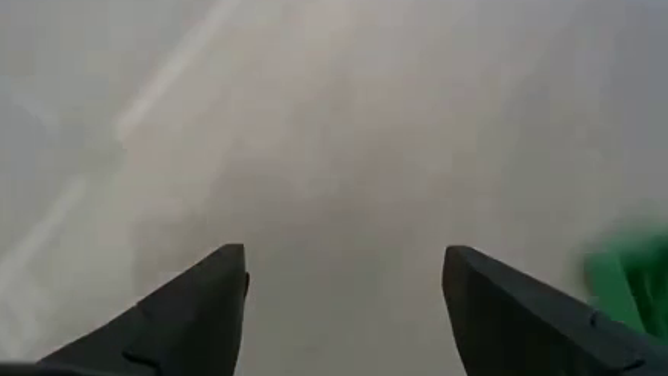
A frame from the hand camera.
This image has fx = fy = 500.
Prompt: What's the camera's distance to the green block near [656, 286]?
A) 198 millimeters
B) 396 millimeters
Response: A

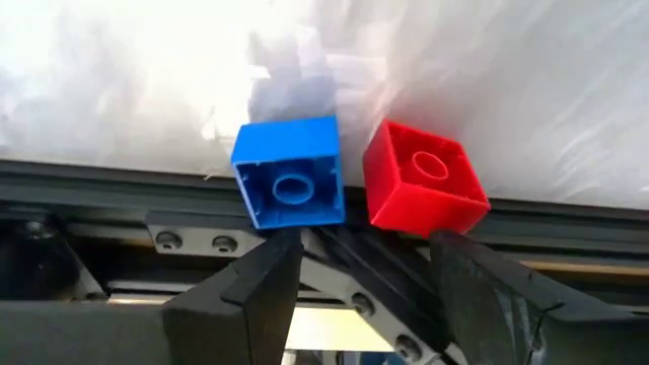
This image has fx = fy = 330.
Prompt: What's the camera's distance to the blue block near [289, 171]?
A) 54 millimeters
B) 92 millimeters
Response: B

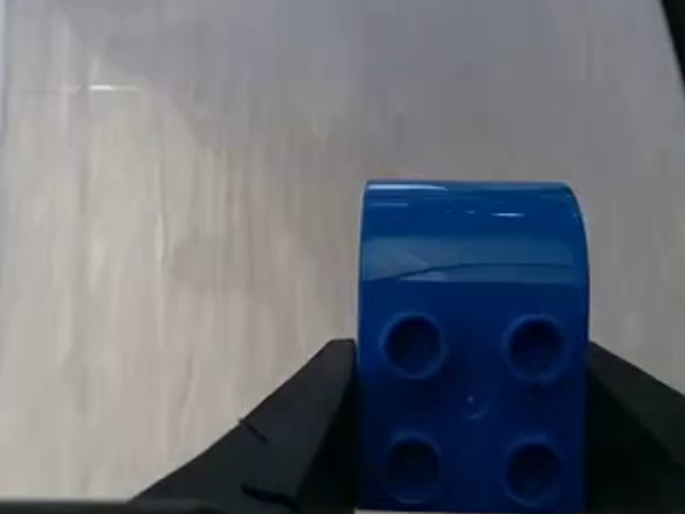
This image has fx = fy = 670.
Prompt: What's the camera's distance to the blue studded brick near [472, 343]?
A) 85 millimeters
B) 170 millimeters
C) 43 millimeters
D) 21 millimeters
Response: A

